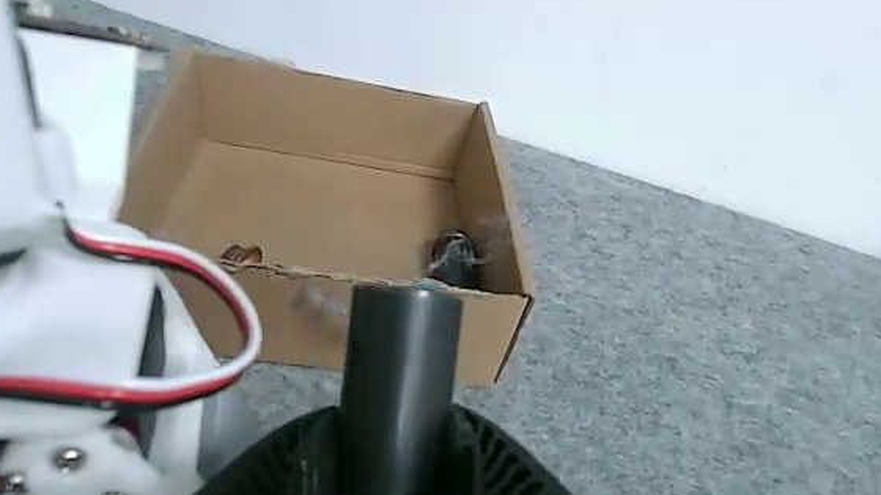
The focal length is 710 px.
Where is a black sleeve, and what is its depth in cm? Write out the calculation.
Position in the image: (397, 387)
Edges: (341, 393), (450, 404)
Size in pixels = sqrt((450 - 341)^2 + (404 - 393)^2) = 110 px
Real size: about 2.0 cm
Depth = focal length * real size / size in pixels = 710 * 2.0 / 110 = 12.9 cm
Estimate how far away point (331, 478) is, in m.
0.120
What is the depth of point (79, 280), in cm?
11.7
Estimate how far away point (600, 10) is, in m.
0.405
